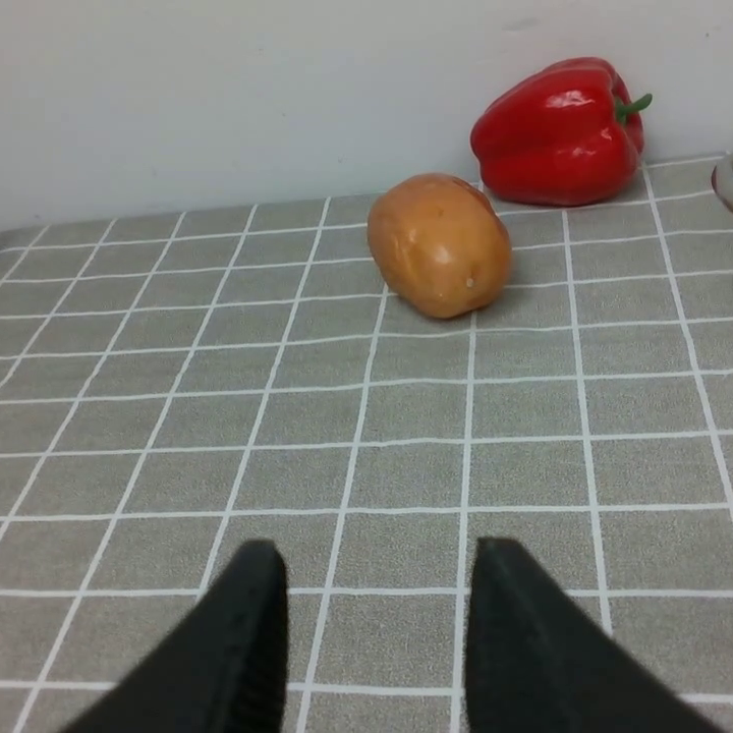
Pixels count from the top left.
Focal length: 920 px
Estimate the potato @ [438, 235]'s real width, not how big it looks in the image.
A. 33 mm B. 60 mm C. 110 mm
B
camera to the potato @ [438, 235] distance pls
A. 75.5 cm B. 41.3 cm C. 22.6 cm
B
